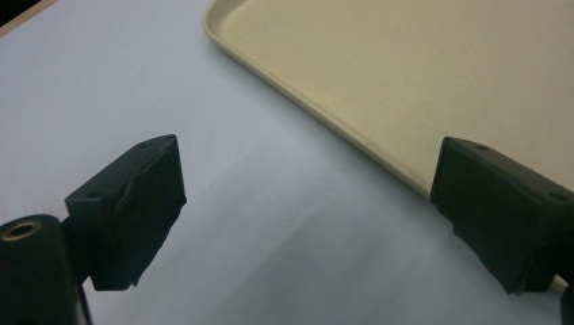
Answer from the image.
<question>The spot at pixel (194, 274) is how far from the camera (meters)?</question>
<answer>It's roughly 0.138 m from the lens.</answer>
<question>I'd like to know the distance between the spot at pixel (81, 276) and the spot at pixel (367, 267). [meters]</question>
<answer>approx 0.099 m</answer>
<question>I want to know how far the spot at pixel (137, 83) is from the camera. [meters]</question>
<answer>Around 0.213 m.</answer>
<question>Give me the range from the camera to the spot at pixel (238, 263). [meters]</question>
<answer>It's about 0.135 m away.</answer>
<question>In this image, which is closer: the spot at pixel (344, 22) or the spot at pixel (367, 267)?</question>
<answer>I'd say the spot at pixel (367, 267).</answer>
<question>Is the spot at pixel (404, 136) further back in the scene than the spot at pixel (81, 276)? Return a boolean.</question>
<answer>True</answer>
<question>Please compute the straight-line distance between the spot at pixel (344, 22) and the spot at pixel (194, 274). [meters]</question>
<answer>Around 0.170 m, point to point.</answer>
